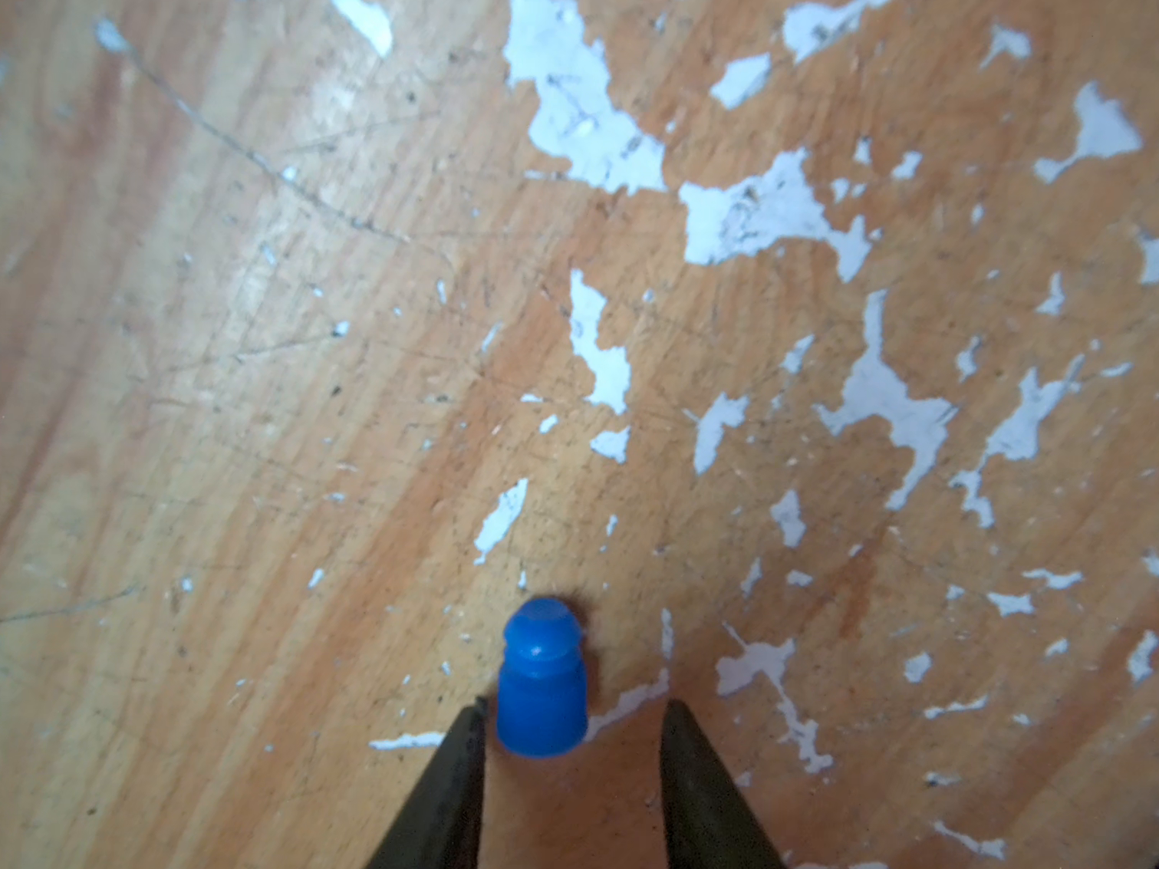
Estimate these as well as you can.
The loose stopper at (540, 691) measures 0.6 in across.
